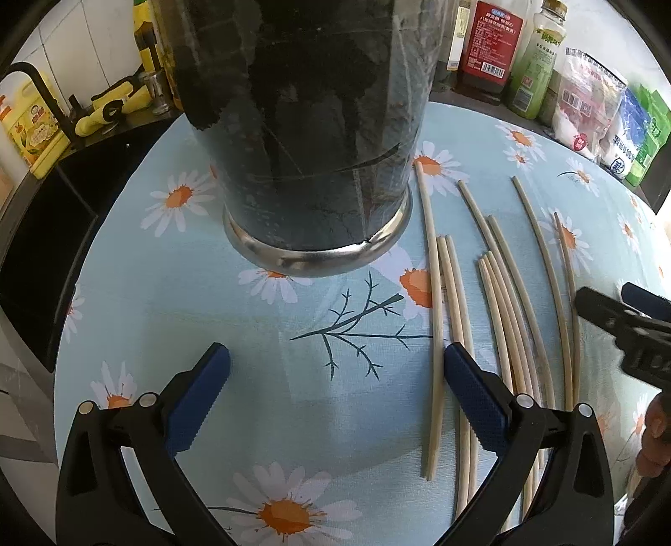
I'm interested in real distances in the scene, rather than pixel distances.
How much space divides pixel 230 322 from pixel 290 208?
66 mm

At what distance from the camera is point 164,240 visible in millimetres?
145

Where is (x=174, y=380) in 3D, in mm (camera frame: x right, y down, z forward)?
(-59, 39, 76)

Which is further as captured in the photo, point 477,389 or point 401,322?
point 401,322

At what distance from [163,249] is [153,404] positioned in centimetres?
11.2

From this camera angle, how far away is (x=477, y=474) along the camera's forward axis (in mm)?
84

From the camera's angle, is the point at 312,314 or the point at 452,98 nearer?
the point at 312,314

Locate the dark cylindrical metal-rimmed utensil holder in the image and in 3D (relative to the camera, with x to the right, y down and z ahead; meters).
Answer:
(310, 160), at (-0.007, -0.036, 0.077)

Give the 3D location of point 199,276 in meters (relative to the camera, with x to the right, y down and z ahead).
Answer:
(-0.077, 0.002, 0.133)

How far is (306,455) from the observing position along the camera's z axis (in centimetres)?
9.4

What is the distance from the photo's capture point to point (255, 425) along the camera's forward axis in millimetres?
100

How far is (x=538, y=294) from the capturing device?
4.96 inches

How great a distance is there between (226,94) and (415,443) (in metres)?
0.15

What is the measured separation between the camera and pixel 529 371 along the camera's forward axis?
0.348 feet

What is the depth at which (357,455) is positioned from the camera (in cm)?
9.4

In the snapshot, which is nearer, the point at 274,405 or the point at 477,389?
the point at 477,389

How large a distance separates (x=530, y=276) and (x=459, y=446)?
0.365 ft

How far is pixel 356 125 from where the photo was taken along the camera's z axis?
68mm

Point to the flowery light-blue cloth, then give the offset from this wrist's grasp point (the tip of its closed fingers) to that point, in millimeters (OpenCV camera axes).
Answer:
[218,319], offset (-59, -11, -8)
